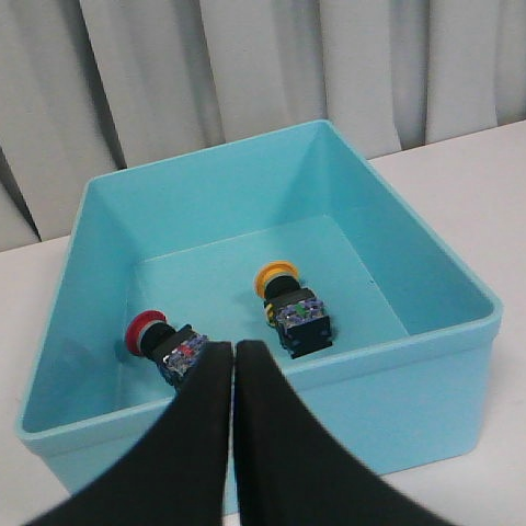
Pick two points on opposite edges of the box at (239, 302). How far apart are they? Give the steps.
True span: about 24.9 cm
Edge pixels: (50, 314), (486, 288)
Apparent span = sqrt((486 - 50)^2 + (314 - 288)^2) = 437 px
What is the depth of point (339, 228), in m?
0.53
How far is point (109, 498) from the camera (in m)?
0.06
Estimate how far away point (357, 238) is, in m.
0.47
